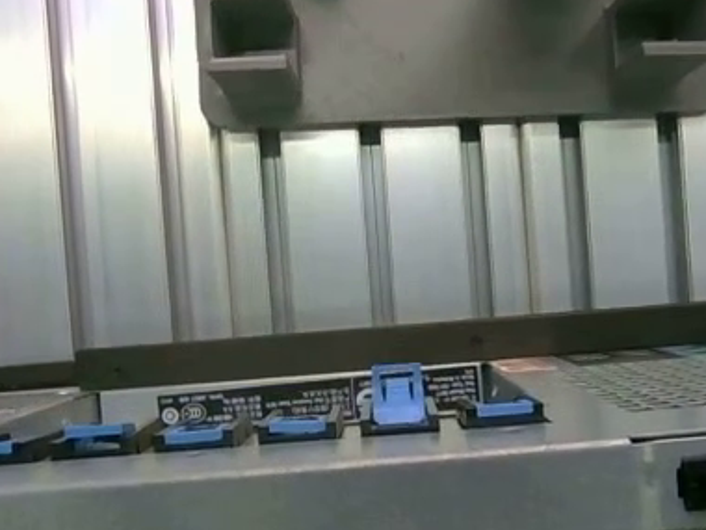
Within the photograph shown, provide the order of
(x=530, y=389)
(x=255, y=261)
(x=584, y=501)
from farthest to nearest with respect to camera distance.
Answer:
1. (x=255, y=261)
2. (x=530, y=389)
3. (x=584, y=501)

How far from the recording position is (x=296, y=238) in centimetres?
29.3

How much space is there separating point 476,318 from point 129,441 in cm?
15.7

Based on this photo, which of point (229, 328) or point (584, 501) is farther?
point (229, 328)

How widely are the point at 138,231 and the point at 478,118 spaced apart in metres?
0.141

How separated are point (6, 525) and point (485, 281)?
0.667ft

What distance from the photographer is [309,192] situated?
0.294 meters

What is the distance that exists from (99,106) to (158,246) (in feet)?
0.195

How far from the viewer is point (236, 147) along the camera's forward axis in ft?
0.969

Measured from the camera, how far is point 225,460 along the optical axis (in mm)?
129

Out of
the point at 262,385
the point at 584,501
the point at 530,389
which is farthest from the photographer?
the point at 262,385

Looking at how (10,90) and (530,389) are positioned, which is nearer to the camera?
(530,389)

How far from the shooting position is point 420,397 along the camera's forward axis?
0.155 meters

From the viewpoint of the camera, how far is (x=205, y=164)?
0.970ft

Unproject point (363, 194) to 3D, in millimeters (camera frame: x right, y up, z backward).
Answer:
(4, 28, -293)

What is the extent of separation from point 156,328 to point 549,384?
0.162 m

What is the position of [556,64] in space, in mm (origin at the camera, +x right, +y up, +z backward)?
(80, 79, -287)

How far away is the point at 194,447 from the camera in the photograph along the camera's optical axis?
5.56 inches

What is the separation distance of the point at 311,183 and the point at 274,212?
1.9 cm

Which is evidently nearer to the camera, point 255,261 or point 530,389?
point 530,389

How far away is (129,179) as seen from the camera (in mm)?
296

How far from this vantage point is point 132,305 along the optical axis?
0.963 feet

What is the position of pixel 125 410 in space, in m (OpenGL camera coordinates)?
(-0.084, -0.054, -0.274)
